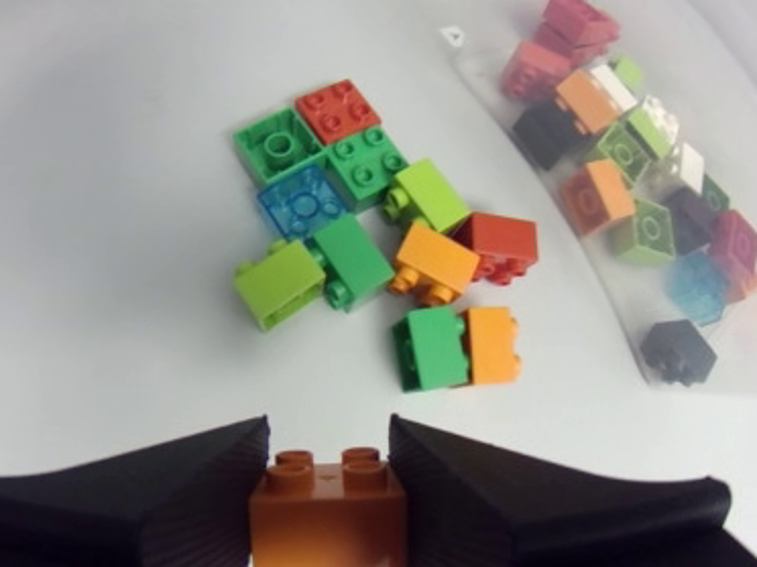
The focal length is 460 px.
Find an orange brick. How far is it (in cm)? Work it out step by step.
Pixel: (438, 263)
Edges: (397, 252), (466, 283)
Apparent size = √((466 - 397)² + (283 - 252)²) = 76 px
Actual size ≈ 3.1 cm
Distance from the camera = focal length · actual size / apparent size = 460 · 3.1 / 76 = 18.8 cm
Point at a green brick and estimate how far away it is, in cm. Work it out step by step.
Pixel: (279, 281)
Edges: (246, 303), (312, 258)
Apparent size = √((312 - 246)² + (303 - 258)²) = 80 px
Actual size ≈ 3.0 cm
Distance from the camera = focal length · actual size / apparent size = 460 · 3.0 / 80 = 17.2 cm
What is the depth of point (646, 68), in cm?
12.4
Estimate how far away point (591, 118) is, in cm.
16.8
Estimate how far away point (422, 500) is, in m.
0.07
